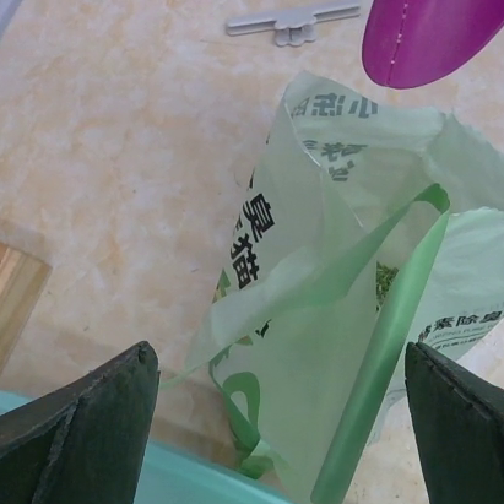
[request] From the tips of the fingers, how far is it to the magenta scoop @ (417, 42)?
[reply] Distance is 12.4 cm.
